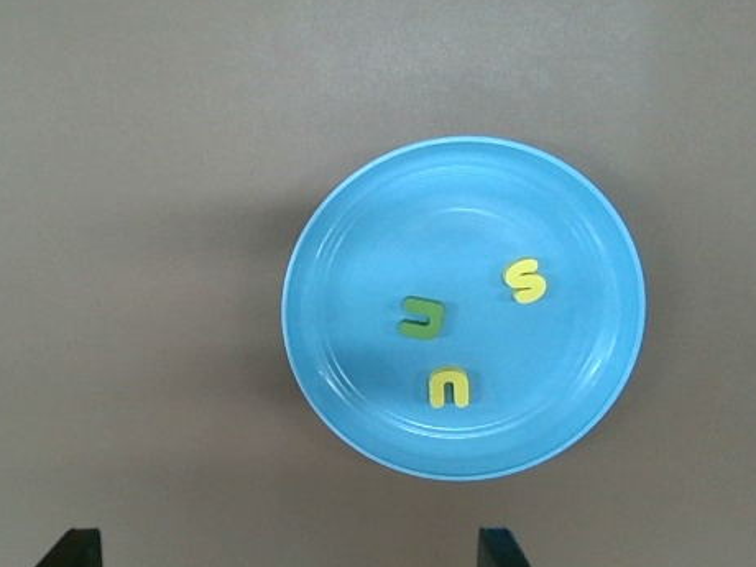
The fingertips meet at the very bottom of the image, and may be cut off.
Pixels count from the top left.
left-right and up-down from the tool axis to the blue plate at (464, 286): 86 mm to the right, 53 mm up.
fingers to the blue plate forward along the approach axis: 209 mm.
